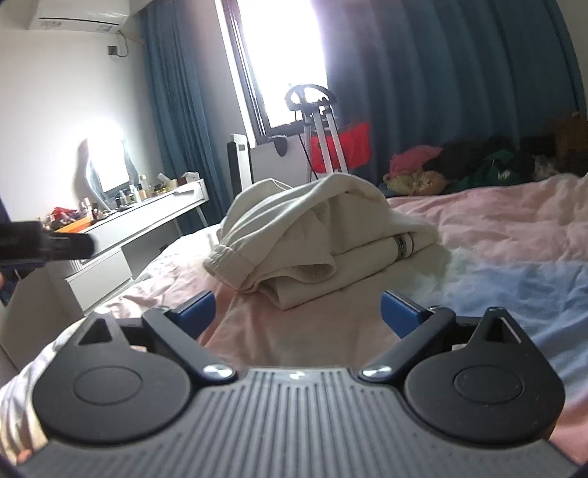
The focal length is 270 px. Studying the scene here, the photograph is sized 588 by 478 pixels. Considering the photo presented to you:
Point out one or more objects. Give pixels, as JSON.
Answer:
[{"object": "cream sweatpants", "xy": [323, 228]}]

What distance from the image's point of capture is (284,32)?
1.551 meters

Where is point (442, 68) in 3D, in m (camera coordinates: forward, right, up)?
(1.170, 0.786, 0.904)

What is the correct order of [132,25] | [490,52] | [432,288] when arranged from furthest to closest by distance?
1. [132,25]
2. [490,52]
3. [432,288]

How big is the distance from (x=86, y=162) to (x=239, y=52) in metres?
1.364

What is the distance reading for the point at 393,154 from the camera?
1.456m

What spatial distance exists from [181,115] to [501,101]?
7.271 ft

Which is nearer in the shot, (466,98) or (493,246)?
(493,246)

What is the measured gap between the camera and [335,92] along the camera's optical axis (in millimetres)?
1461

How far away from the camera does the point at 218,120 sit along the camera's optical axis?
1.918m

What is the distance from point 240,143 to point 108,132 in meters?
1.215

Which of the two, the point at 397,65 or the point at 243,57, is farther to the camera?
the point at 243,57

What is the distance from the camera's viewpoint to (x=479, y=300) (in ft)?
0.846

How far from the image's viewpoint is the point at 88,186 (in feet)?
4.401

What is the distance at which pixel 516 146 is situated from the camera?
3.655 feet

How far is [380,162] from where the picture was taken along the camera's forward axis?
1.501 metres

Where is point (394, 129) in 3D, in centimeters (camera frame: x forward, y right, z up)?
(141.0, 53.1, 58.1)

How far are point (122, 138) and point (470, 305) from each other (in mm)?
2213
